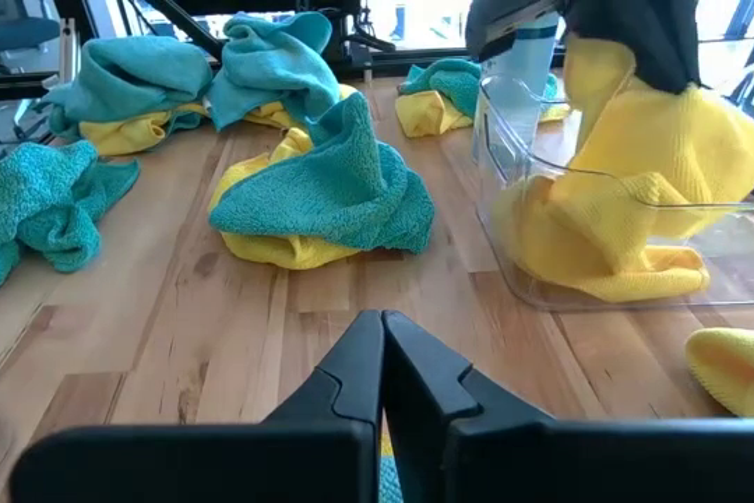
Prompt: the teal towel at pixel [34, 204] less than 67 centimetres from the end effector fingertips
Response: yes

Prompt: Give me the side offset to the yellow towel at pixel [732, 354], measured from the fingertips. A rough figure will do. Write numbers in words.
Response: right by nineteen centimetres

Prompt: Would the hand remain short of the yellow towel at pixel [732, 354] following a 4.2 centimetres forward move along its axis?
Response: yes

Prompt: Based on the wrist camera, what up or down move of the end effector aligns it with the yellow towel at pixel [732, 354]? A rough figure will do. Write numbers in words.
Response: down by seven centimetres

